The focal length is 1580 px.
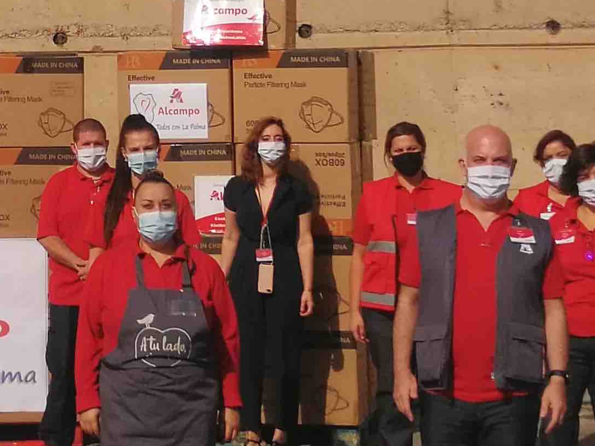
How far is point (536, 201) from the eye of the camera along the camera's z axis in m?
7.16

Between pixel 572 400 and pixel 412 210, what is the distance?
1.19m

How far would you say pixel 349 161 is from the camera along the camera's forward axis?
868cm

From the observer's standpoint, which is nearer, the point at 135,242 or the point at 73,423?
the point at 135,242

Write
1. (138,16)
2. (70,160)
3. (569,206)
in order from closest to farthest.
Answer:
(569,206) → (70,160) → (138,16)

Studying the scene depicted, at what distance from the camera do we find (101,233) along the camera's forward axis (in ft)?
25.2

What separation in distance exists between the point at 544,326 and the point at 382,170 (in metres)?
4.20

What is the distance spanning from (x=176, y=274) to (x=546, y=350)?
126 centimetres

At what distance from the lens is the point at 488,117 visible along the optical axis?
10297 mm

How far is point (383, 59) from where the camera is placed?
33.7 ft

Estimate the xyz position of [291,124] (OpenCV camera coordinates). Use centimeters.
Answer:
(-4, -54, 868)

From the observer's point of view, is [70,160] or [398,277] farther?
[70,160]

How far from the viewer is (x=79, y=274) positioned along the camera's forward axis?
7758 mm

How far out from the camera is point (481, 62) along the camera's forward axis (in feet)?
33.9

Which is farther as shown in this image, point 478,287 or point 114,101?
point 114,101

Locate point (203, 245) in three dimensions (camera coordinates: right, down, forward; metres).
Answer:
(-0.51, 0.12, 8.50)

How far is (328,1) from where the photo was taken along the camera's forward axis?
10257 mm

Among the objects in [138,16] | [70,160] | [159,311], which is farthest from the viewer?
[138,16]

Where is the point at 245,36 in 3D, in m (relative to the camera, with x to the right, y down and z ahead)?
(-0.29, -1.02, 8.74)

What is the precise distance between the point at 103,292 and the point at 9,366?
3.07 metres

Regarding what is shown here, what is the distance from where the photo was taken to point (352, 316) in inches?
330

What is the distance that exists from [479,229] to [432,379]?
528 millimetres

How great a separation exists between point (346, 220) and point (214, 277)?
312 cm
